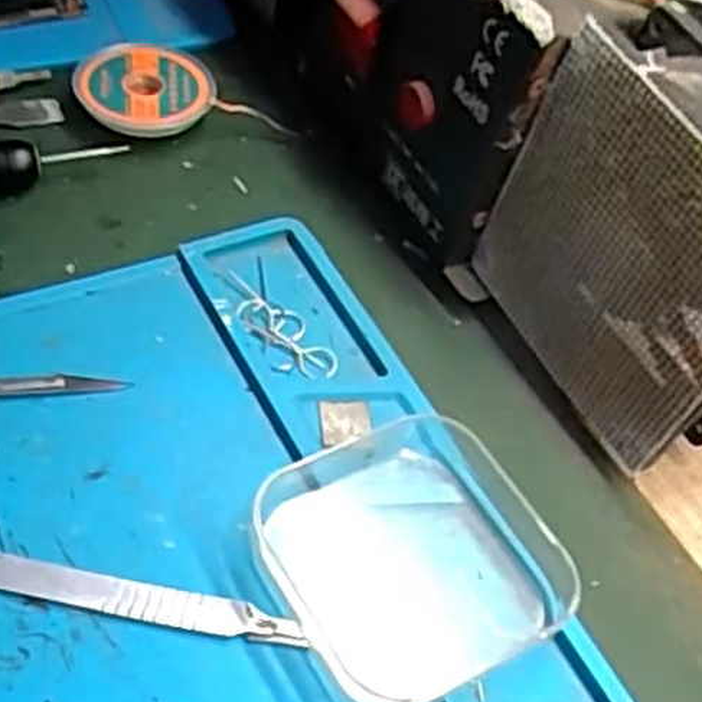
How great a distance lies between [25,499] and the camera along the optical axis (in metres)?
0.229

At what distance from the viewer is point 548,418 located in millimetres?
276

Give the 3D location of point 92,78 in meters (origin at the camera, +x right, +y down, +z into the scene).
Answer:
(-0.084, -0.088, 0.316)

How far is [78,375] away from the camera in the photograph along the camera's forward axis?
255 millimetres

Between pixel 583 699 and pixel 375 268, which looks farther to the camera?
pixel 375 268

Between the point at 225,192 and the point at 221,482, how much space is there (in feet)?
0.361

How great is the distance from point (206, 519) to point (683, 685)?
0.121m

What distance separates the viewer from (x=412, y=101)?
0.275 meters

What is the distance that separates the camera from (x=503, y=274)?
0.927ft

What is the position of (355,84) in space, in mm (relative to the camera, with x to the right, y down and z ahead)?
(0, -80, 306)

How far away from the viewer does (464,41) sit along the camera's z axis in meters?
0.253

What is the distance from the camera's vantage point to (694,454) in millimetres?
278

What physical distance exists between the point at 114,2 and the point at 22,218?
0.388 ft

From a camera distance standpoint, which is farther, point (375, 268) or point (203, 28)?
point (203, 28)

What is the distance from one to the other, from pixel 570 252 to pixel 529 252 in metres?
0.015

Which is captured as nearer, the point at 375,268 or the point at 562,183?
the point at 562,183

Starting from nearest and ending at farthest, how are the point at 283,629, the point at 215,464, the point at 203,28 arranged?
1. the point at 283,629
2. the point at 215,464
3. the point at 203,28

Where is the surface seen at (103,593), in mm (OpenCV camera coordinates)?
(-58, 56, 216)

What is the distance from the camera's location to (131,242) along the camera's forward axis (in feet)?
0.957

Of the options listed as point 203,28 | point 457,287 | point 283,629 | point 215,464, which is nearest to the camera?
point 283,629

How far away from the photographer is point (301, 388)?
0.264 m

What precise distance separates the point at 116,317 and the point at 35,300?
0.023m

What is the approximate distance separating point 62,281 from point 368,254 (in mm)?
95
